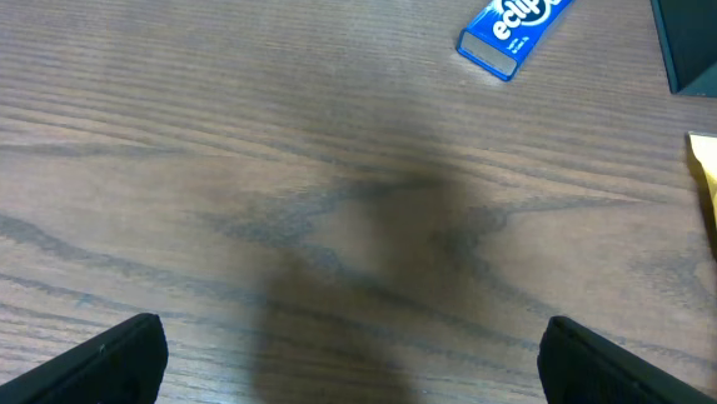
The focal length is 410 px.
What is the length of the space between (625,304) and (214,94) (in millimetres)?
244

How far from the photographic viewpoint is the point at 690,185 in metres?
0.220

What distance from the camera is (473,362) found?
188 mm

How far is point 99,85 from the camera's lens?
236mm

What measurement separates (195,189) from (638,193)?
0.776 ft

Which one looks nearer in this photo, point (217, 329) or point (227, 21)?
point (217, 329)

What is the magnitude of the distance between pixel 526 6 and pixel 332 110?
0.418ft

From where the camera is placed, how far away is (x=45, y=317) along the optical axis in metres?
0.191

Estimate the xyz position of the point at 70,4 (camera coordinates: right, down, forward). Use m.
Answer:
(-0.189, -0.130, 0.257)

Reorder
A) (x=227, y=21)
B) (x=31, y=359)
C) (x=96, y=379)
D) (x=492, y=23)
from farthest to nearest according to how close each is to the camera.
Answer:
(x=227, y=21)
(x=492, y=23)
(x=31, y=359)
(x=96, y=379)

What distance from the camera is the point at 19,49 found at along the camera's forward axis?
0.799ft

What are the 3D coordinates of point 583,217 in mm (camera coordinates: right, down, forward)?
(117, 8, 213)

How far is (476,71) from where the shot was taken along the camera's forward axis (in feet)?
0.800

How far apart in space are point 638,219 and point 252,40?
0.793ft

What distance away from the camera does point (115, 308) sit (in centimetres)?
19.3

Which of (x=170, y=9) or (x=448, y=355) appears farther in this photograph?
(x=170, y=9)

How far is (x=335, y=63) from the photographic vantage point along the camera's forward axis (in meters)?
0.244

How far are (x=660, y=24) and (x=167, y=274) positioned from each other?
328 mm

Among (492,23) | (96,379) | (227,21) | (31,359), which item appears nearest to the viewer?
(96,379)

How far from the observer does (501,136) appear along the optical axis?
0.750 feet

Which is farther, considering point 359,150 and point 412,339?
point 359,150

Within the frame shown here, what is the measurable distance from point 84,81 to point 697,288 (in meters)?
0.351

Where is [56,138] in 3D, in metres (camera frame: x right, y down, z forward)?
(-0.170, -0.036, 0.223)
